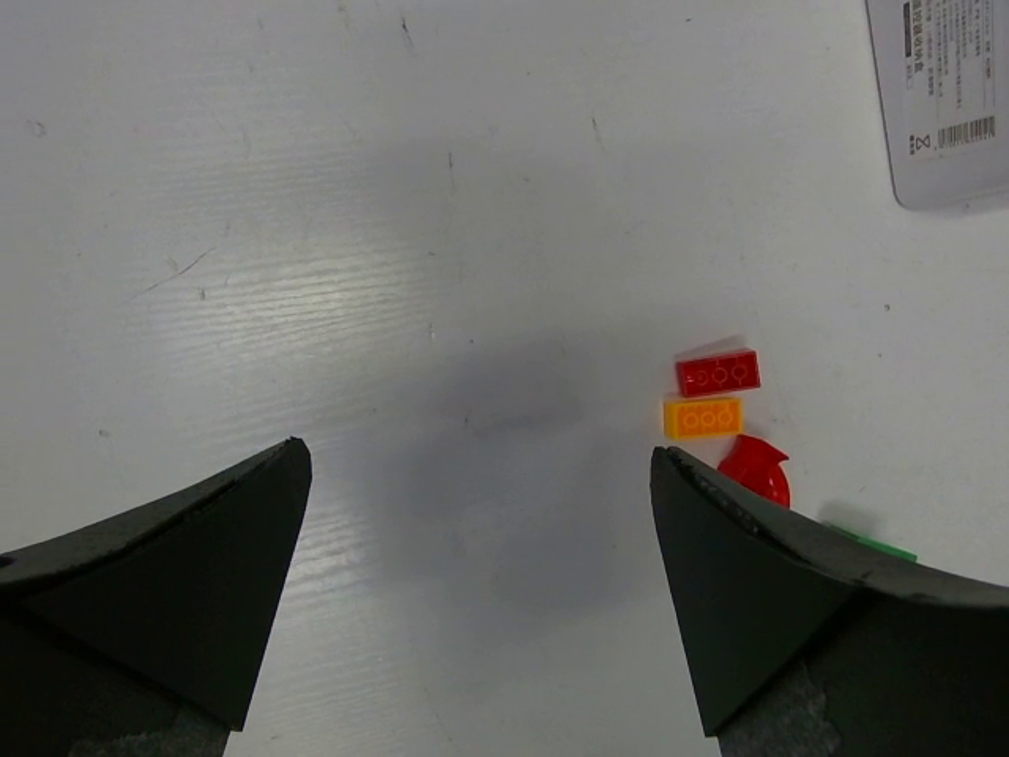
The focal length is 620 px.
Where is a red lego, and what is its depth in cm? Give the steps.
Position in the image: (733, 371)
Endpoints: (678, 381), (757, 368)
Apparent size = sqrt((757 - 678)^2 + (381 - 368)^2) = 80 px
Actual size: about 3.5 cm
Distance from the camera = focal length * actual size / apparent size = 620 * 3.5 / 80 = 27.1 cm
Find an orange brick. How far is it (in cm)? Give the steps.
Position in the image: (702, 418)
Endpoints: (664, 419), (743, 417)
Apparent size = sqrt((743 - 664)^2 + (419 - 417)^2) = 79 px
Actual size: about 3.6 cm
Distance from the camera = focal length * actual size / apparent size = 620 * 3.6 / 79 = 28.3 cm
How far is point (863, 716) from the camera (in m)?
0.065
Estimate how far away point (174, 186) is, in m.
0.236
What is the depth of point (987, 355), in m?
0.301
